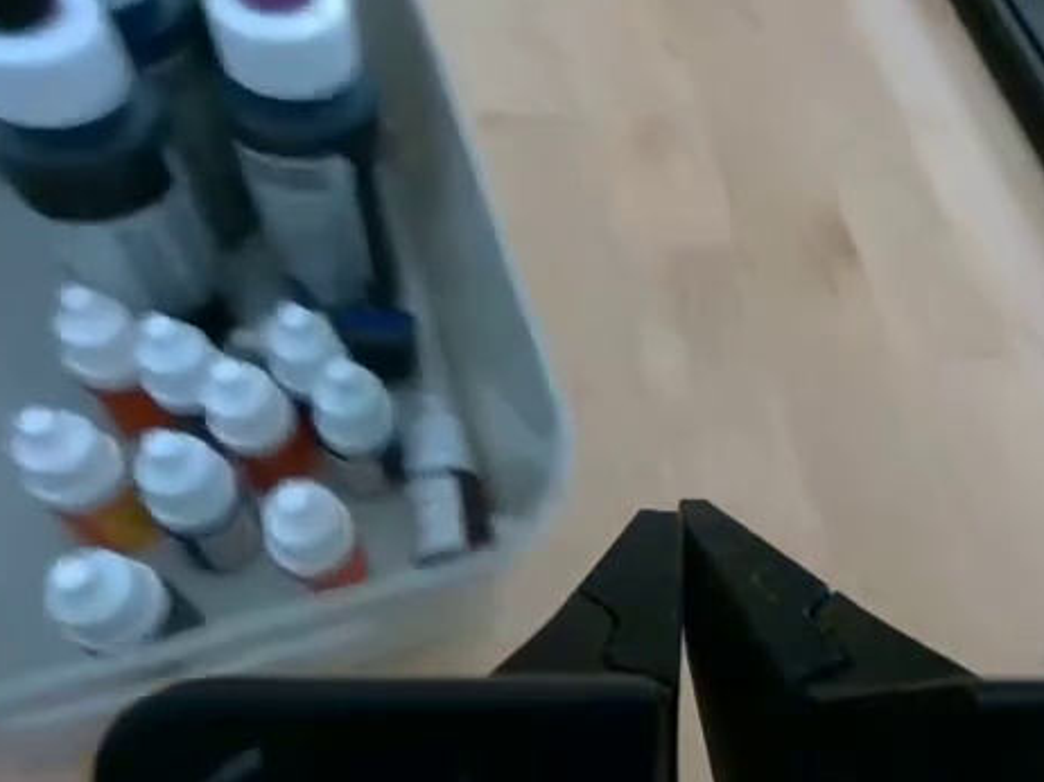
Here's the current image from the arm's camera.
Treating the picture as a map oriented with south at the top, which is further south: the white ribbed cap at <303, 511> or the black-tipped bottle at <68, 125>?
the black-tipped bottle
Reading across the image the way English is read, which one comes later, the white ribbed cap at <303, 511> or the black-tipped bottle at <68, 125>?
the white ribbed cap
With a barrier placed midway between the white ribbed cap at <303, 511> and the black-tipped bottle at <68, 125>, which side of it in the image, left or right, would the arm reach to grab the black-tipped bottle at <68, 125>?
left
